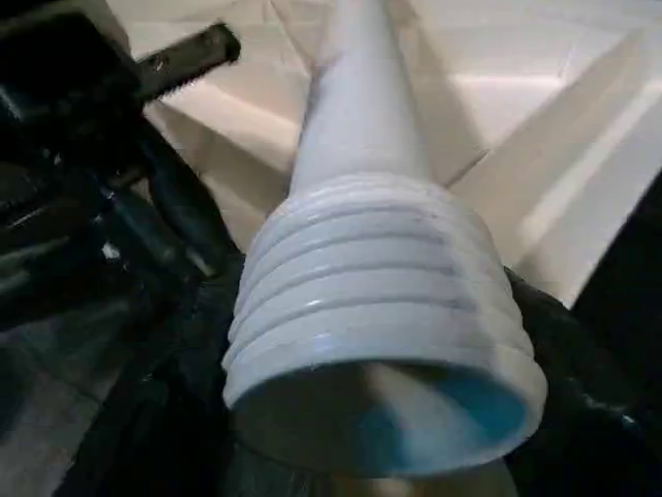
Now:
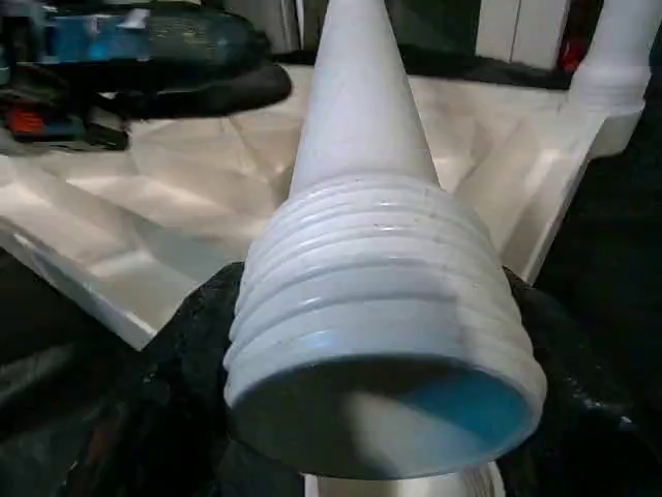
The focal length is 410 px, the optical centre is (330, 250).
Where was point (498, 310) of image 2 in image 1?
on the gripper
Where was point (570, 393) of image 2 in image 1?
on the gripper
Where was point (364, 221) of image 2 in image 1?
moved
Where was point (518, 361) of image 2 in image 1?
on the gripper
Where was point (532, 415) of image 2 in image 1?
on the gripper
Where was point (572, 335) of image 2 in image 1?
on the gripper
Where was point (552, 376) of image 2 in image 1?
on the gripper
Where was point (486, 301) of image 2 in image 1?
on the gripper
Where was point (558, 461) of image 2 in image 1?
on the gripper
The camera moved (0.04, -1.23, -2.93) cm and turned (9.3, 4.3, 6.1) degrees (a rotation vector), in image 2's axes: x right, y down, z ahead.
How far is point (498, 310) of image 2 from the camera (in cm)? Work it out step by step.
Same point in image 1: it moves with the camera, so can't triangulate
Estimated depth ≈ 6.4 cm
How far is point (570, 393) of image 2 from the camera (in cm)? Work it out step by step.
Same point in image 1: it moves with the camera, so can't triangulate
Estimated depth ≈ 6.1 cm
